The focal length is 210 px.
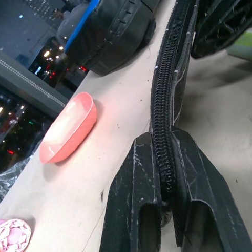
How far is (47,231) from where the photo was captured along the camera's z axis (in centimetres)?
30.0

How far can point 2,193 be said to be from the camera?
818 millimetres

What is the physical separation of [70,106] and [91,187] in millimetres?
223

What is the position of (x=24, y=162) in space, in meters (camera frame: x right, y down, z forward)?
(-0.419, 0.151, 0.878)

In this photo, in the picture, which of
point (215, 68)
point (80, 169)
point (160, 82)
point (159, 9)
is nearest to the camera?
point (160, 82)

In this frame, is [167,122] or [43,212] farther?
[43,212]

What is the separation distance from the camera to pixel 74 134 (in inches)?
13.73

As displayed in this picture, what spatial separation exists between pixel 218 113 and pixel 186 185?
0.146 meters

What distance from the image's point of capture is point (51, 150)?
0.412m

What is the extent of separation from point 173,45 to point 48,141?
0.393 meters

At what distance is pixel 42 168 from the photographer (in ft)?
1.574

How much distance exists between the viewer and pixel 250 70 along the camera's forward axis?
0.185m

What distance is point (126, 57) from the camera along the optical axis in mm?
418

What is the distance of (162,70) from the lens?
0.296 ft

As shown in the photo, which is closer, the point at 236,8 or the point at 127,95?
the point at 236,8

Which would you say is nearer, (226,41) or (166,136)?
(166,136)

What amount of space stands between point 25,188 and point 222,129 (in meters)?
0.472

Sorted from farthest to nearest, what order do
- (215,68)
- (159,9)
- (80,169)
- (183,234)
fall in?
(159,9), (80,169), (215,68), (183,234)

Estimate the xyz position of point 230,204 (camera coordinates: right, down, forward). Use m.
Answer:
(0.029, 0.022, 0.056)

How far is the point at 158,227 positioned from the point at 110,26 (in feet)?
1.223

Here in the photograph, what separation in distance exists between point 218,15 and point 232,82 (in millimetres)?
100

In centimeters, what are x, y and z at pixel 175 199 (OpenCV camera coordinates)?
(1.6, 2.5, 6.8)

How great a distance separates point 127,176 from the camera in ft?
0.219
